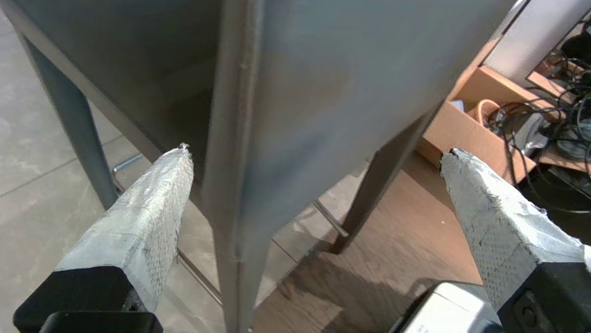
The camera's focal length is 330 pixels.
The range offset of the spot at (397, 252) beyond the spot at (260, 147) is 760 millimetres.
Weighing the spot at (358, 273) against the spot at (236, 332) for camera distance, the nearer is the spot at (236, 332).
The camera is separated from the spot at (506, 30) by 1116 millimetres.
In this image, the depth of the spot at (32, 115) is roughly 949 millimetres.
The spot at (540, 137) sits 985 millimetres from the camera.
